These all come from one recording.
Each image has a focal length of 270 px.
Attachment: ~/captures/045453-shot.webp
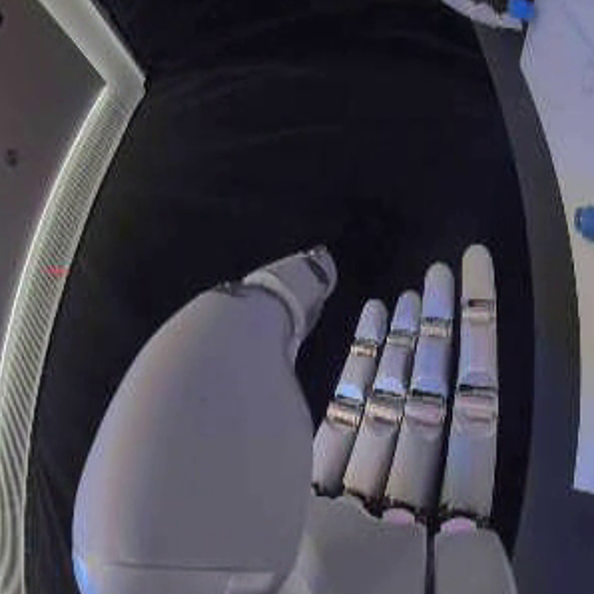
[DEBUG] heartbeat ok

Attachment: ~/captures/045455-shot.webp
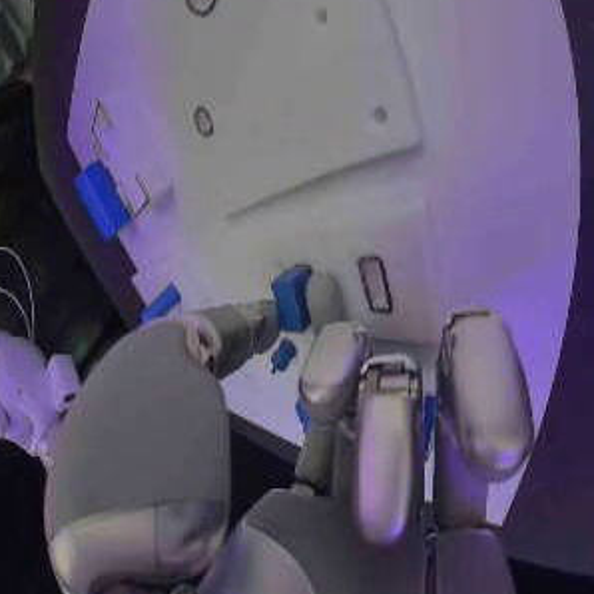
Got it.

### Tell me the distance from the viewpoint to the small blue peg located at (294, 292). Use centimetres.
The depth at the small blue peg located at (294, 292) is 12cm.

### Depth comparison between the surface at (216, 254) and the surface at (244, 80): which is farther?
Of the pair the surface at (216, 254) and the surface at (244, 80), the one farther out is the surface at (216, 254).

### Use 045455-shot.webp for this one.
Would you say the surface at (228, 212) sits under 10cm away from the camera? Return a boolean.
false

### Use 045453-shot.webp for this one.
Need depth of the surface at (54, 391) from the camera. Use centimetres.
The surface at (54, 391) sits 71cm from the camera.

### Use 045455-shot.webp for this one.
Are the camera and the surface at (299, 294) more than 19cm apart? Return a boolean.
false

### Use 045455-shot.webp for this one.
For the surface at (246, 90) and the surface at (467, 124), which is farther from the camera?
Of the surface at (246, 90) and the surface at (467, 124), the more remote from the camera is the surface at (246, 90).

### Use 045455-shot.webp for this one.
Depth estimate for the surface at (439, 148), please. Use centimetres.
Relative to the camera, the surface at (439, 148) sits at a depth of 8cm.

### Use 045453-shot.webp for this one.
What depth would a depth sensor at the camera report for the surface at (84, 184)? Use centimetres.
In camera coordinates, the surface at (84, 184) has a depth of 100cm.

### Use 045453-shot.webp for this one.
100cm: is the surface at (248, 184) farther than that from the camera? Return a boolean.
false

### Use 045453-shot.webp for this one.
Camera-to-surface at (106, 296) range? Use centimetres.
The z-distance from the camera to the surface at (106, 296) is 75cm.

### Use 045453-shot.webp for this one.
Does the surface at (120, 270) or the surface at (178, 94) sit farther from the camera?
Between the surface at (178, 94) and the surface at (120, 270), the one that lies farther from the camera is the surface at (178, 94).

